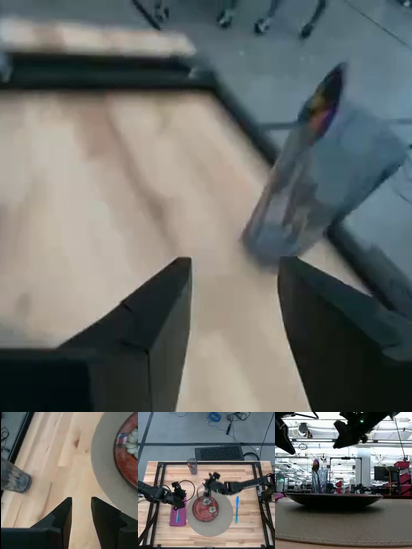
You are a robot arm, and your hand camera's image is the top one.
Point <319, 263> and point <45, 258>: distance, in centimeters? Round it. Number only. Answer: 28
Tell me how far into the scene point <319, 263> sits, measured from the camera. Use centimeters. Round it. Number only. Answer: 40
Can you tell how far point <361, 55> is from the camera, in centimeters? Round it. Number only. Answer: 359
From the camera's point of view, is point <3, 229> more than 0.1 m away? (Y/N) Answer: Y
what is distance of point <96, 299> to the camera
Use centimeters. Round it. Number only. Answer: 30
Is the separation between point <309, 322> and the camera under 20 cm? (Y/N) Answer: Y
